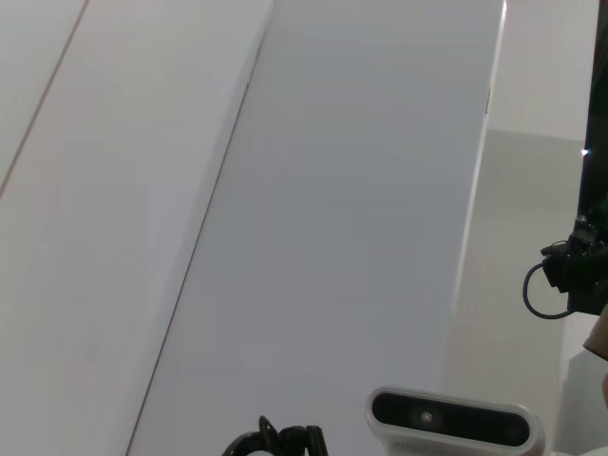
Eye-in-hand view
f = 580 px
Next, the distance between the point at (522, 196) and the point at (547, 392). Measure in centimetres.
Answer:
Around 57.5 centimetres.
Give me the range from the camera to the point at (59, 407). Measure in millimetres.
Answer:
Roughly 637 millimetres from the viewpoint.
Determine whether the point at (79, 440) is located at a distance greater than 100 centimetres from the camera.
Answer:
No
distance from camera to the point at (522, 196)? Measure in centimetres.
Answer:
About 175.3 centimetres.
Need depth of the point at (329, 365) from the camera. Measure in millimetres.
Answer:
The camera is 771 millimetres from the point at (329, 365).
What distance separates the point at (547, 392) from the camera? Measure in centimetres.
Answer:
It's roughly 152.8 centimetres from the lens.
